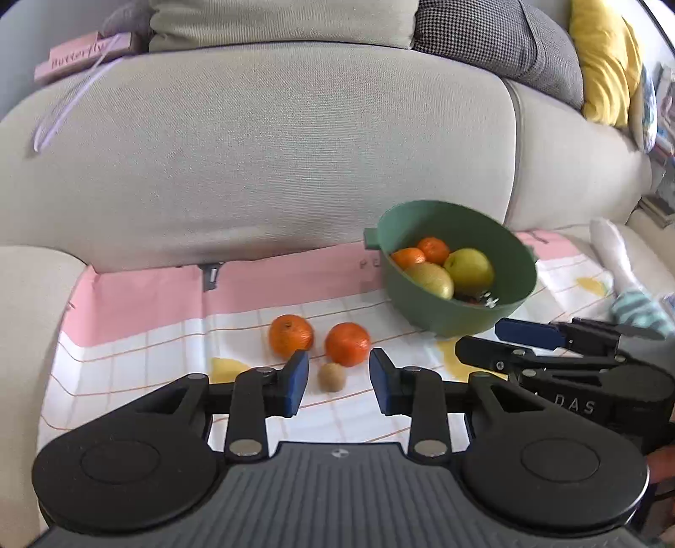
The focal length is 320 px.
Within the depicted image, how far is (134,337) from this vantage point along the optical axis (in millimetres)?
303

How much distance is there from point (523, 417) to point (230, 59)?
457 mm

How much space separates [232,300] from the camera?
1.143ft

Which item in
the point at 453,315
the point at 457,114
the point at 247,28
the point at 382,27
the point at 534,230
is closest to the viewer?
the point at 453,315

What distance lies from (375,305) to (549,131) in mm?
550

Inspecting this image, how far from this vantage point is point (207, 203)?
38.0 centimetres

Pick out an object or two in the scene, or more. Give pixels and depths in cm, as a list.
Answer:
- beige sofa backrest [262,160]: 37.9 cm
- checked cloth [148,337]: 30.4 cm
- green bowl [430,312]: 29.9 cm
- small brown kiwi [332,376]: 27.9 cm

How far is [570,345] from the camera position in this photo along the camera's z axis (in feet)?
0.58

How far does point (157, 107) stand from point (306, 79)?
0.20 m

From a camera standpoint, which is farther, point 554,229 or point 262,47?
point 554,229

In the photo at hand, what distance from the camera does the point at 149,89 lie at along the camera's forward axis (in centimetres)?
29.6

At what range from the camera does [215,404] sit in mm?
89

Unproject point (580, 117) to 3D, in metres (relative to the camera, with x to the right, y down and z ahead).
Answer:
(0.602, -0.406, 0.532)

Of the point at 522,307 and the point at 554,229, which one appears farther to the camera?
the point at 554,229

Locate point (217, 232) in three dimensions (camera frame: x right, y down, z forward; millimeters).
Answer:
(-167, -65, 404)

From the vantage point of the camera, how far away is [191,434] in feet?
0.20

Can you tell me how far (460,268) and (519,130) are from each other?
362mm

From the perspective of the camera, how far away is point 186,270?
387 mm
